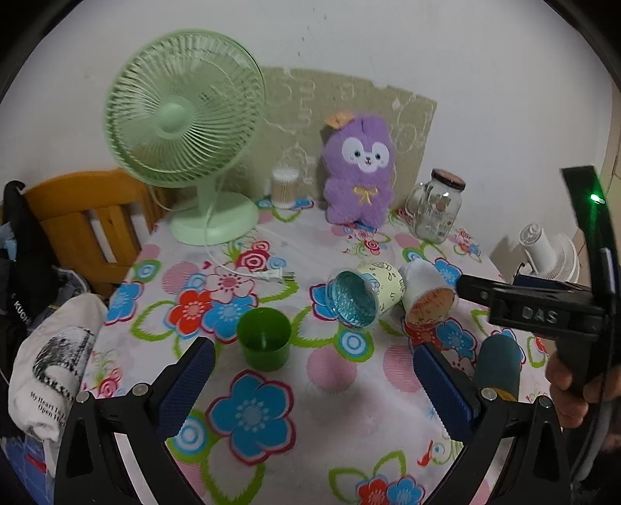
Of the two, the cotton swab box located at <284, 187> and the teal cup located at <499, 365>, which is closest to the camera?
teal cup
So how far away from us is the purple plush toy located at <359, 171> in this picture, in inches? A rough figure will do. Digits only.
15
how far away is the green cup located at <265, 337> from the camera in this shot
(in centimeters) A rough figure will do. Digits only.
25
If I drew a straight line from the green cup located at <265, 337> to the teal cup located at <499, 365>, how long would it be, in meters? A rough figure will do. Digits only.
0.27
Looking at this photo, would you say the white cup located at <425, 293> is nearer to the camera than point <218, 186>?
yes
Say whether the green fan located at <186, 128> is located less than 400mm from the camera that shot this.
yes
